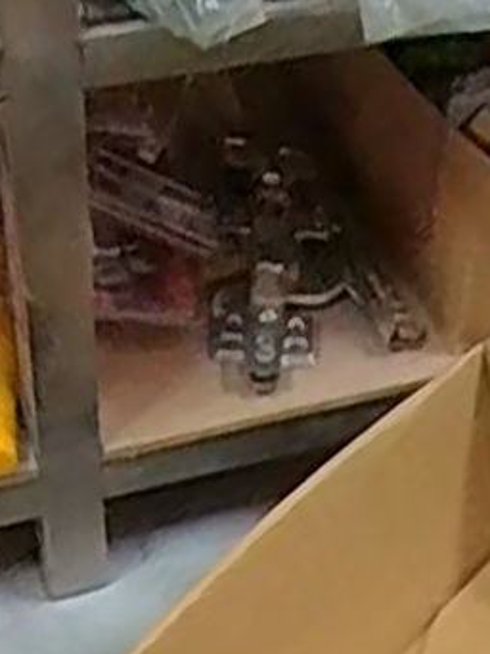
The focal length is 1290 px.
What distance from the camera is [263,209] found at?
2.219 ft

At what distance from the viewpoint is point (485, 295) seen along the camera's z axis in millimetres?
630

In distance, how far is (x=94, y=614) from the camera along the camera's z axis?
26.49 inches

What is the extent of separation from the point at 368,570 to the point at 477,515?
0.10 m

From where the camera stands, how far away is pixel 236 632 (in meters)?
0.56

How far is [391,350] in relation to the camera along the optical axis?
0.65 metres

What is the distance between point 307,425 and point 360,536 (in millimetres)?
66

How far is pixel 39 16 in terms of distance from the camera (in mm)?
428

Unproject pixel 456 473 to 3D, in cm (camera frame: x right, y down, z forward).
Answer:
(10.5, 7.3, 65.3)

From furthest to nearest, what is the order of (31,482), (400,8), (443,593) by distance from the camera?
(443,593) → (31,482) → (400,8)

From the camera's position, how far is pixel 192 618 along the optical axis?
0.54m

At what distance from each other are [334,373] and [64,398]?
0.468 feet

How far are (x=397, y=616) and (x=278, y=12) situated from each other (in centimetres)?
31.7

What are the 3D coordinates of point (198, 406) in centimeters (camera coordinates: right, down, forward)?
(-2.3, 3.8, 62.5)

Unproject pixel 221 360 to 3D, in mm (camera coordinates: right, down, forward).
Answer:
(-12, 17, 647)

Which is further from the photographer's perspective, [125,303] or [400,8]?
[125,303]

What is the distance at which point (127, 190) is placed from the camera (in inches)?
25.24

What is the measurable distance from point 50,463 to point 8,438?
0.03 m

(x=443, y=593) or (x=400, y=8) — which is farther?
(x=443, y=593)

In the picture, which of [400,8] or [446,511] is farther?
[446,511]

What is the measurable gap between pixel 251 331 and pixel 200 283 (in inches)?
1.47

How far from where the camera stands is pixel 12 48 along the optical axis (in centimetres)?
43.2

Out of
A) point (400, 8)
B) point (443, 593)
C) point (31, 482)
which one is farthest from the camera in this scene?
point (443, 593)
